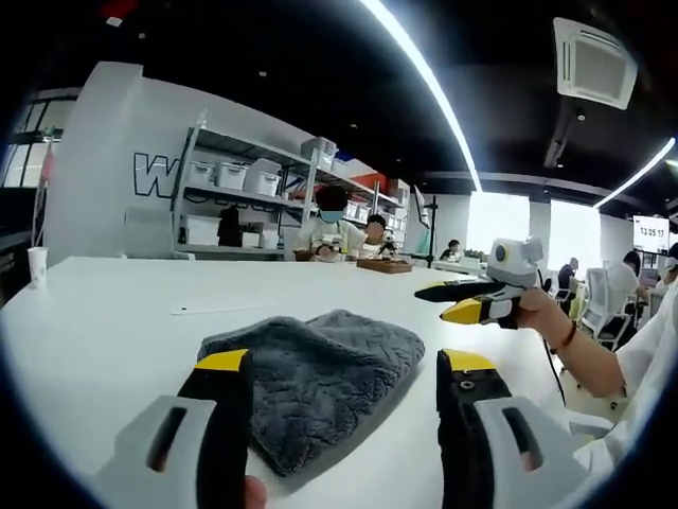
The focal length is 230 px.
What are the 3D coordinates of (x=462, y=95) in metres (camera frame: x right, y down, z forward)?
(1.559, -2.063, 2.063)

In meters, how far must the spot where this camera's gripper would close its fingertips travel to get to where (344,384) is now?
0.08

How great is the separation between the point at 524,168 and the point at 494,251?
5.09 m

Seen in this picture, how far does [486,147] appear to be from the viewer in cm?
317.6

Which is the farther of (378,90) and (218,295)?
(378,90)

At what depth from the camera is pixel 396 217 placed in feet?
15.49

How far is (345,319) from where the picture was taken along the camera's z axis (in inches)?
12.56

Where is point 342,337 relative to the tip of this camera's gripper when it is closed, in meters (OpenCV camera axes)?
(0.002, 0.045, 0.120)

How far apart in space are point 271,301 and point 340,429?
1.323 feet

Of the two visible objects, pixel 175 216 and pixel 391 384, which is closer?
pixel 391 384

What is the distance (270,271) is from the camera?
0.87 meters

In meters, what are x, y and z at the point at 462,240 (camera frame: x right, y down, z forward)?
(3.078, -0.361, 5.186)

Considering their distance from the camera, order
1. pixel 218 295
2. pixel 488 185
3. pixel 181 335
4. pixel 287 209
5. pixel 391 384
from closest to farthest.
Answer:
pixel 391 384 < pixel 181 335 < pixel 218 295 < pixel 287 209 < pixel 488 185

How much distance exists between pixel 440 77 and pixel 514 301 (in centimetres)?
284.5

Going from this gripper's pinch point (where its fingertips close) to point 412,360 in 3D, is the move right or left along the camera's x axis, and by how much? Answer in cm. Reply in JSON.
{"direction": "right", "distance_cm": 8.4}

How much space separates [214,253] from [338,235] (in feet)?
5.39

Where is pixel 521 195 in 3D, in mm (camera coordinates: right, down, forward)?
(4470, -1462, 4129)

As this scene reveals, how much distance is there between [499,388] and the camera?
6.4cm

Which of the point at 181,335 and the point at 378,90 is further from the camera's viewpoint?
the point at 378,90

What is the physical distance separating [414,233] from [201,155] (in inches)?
208.74

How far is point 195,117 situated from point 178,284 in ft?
8.42

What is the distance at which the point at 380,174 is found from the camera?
5079mm

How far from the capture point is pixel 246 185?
214.1 cm

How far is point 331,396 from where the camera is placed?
156 millimetres

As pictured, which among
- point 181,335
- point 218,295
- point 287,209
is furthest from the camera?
point 287,209

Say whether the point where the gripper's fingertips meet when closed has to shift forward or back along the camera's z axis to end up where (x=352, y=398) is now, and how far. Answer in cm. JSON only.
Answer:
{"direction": "forward", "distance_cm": 2.9}

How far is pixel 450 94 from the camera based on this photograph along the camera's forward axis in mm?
2115
